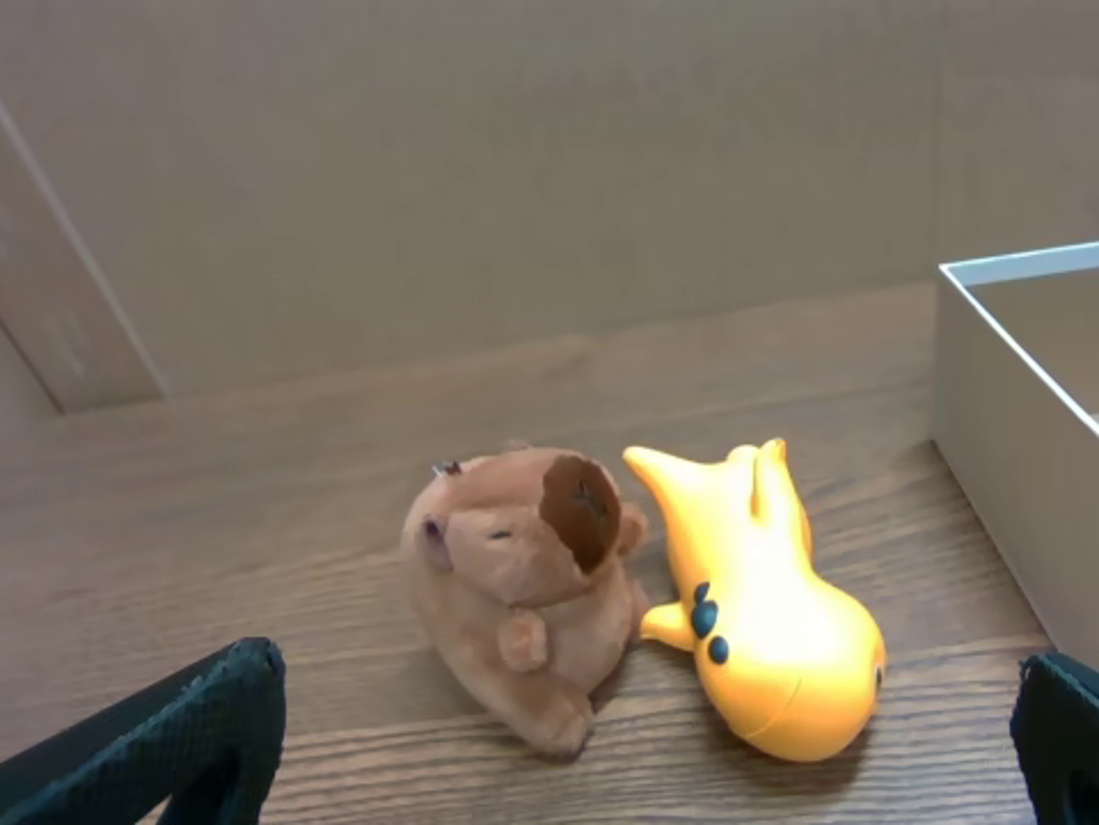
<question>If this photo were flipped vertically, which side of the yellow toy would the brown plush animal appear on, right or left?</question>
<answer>left</answer>
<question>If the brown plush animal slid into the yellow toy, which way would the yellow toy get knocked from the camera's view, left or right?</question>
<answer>right</answer>
